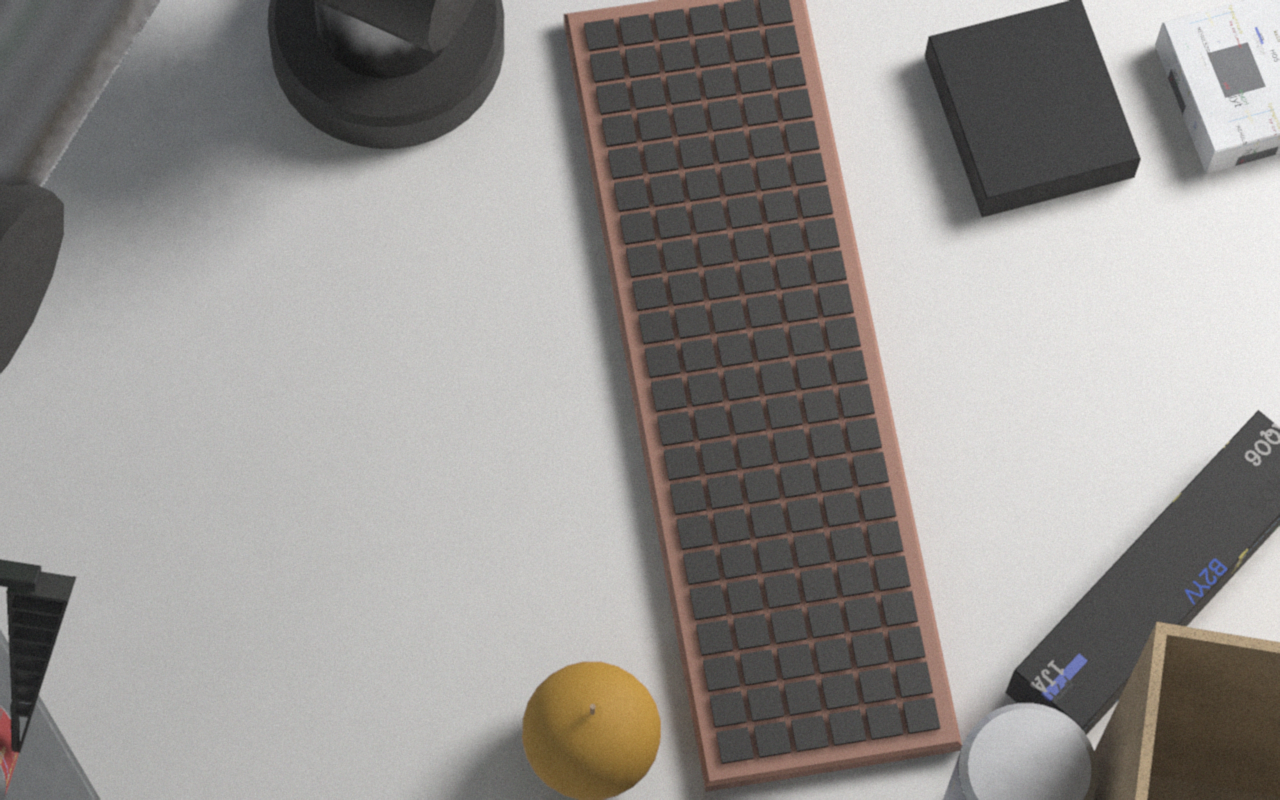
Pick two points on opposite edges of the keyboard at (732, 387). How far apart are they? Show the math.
True span: about 13.0 cm
Edge pixels: (634, 405), (880, 360)
Apparent span = sqrt((880 - 634)^2 + (405 - 360)^2) = 250 px
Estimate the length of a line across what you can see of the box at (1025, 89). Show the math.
True span: about 10.3 cm
Edge pixels: (1001, 18), (1063, 195)
Apparent span = sqrt((1063 - 1001)^2 + (195 - 18)^2) = 188 px
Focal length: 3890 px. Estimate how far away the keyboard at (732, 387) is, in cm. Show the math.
Distance = focal length * true span / apparent span = 3890 * 13.0 / 250 = 202.3 cm
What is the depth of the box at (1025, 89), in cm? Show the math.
Distance = focal length * true span / apparent span = 3890 * 10.3 / 188 = 213.1 cm
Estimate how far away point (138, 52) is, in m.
2.087
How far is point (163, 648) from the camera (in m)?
1.966
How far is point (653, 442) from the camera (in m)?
1.999
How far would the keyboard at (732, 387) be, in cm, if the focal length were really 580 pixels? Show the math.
Distance = focal length * true span / apparent span = 580 * 13.0 / 250 = 30.2 cm
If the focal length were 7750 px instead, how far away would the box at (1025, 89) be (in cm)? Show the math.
Distance = focal length * true span / apparent span = 7750 * 10.3 / 188 = 424.6 cm
